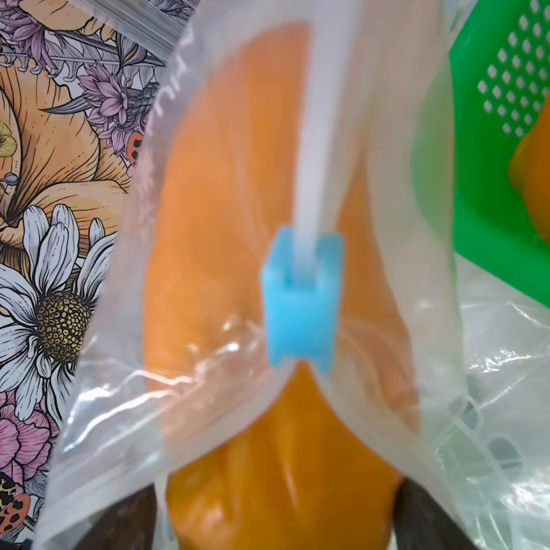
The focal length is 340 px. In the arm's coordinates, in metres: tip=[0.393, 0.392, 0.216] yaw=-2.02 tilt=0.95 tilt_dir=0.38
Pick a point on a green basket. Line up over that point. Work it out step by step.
Green basket: at (534, 268)
Going straight down, the gripper lands at: (274, 486)
Offset right in the image ≈ 0.047 m
Offset up in the image ≈ 0.065 m
Image right, in the arm's axes = (cos(yaw), sin(yaw)) = (cos(-2.02), sin(-2.02)) = (-0.434, -0.901)
Image up, in the arm's axes = (-sin(yaw), cos(yaw)) = (0.901, -0.434)
Move = offset right × image right + offset up × image up = 0.047 × (-0.434, -0.901) + 0.065 × (0.901, -0.434) = (0.038, -0.071) m
Target = tip + move = (0.393, 0.392) + (0.038, -0.071) = (0.431, 0.321) m
Distance to move = √(0.038² + (-0.071)²) = 0.081 m
Lined up already (within 0.02 m)? 0.081 ≥ 0.02, so no
